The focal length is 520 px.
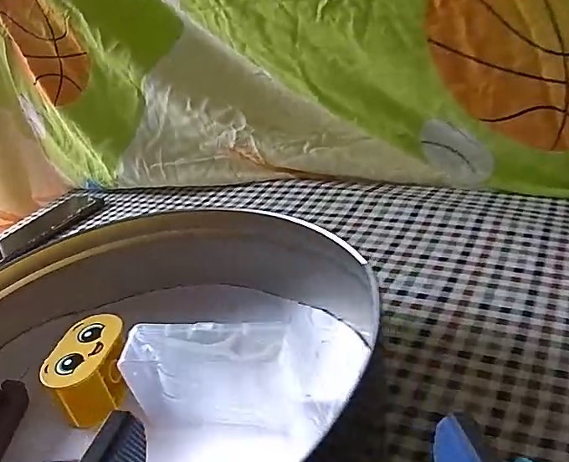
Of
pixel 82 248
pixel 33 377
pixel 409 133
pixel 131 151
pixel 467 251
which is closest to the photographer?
pixel 33 377

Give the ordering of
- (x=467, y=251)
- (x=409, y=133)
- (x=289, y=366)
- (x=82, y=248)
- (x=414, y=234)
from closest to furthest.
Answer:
1. (x=289, y=366)
2. (x=82, y=248)
3. (x=467, y=251)
4. (x=414, y=234)
5. (x=409, y=133)

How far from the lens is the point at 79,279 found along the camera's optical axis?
1.123ft

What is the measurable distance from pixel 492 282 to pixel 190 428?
213mm

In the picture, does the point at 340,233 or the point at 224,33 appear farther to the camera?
the point at 224,33

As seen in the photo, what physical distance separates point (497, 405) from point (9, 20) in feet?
2.13

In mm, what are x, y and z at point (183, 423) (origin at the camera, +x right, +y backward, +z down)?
(-52, -244, 96)

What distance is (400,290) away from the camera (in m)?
0.33

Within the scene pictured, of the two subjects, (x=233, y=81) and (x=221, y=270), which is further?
(x=233, y=81)

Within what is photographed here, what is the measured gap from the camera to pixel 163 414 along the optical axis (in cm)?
24.5

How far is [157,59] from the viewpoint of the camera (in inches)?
20.26

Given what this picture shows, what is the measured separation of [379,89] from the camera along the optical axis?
1.412 feet

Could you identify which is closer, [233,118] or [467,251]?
[467,251]

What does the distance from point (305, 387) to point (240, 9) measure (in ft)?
1.13

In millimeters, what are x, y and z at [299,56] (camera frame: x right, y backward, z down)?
(13, -445, -158)

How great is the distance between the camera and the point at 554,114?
36.4 centimetres

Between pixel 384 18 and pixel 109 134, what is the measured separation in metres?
0.34

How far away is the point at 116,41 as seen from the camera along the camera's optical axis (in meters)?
0.52

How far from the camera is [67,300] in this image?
0.34 meters

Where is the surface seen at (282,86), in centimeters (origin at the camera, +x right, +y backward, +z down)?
(-0.2, -47.6, -13.7)

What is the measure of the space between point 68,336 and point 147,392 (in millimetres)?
73

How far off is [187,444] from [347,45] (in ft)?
1.10

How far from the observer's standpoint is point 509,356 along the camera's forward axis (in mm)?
256
